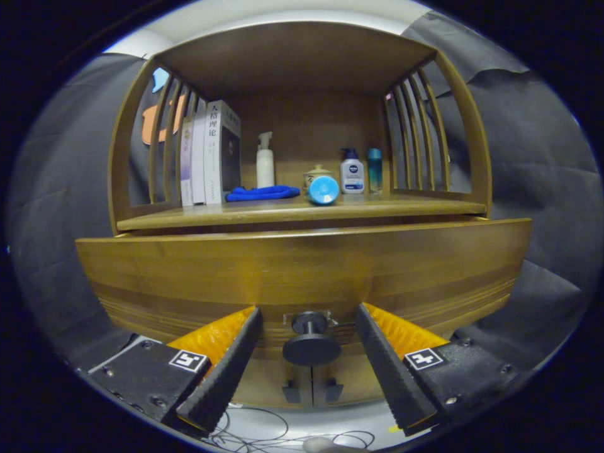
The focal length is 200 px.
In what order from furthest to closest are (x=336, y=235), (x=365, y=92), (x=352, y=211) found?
(x=365, y=92)
(x=352, y=211)
(x=336, y=235)

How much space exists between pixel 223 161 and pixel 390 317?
1.391ft

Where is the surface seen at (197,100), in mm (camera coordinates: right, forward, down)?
(-278, 374, -379)

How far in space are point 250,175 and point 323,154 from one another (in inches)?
8.17

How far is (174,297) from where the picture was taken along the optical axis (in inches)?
5.80

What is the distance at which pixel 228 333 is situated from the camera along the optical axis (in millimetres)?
104

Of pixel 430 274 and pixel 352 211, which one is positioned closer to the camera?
pixel 430 274

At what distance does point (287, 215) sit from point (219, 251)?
80mm

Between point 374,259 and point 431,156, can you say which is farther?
point 431,156

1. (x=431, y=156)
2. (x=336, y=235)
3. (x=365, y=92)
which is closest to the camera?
(x=336, y=235)

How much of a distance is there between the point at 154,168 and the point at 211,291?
296 mm

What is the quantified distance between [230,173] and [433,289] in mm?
459

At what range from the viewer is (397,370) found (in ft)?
0.19

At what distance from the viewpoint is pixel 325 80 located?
1.307 ft

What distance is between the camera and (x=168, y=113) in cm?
28.3

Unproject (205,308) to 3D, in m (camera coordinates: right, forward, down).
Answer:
(-0.086, 0.149, 0.082)

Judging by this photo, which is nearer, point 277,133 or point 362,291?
point 362,291

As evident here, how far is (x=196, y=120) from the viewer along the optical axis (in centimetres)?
33.4

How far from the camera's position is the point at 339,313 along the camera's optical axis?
0.503 feet

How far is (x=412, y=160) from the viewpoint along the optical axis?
1.311 feet

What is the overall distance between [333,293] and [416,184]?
0.38m

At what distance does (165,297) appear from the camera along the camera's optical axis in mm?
148

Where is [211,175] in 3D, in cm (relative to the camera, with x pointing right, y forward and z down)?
(-18.4, 36.8, -11.9)
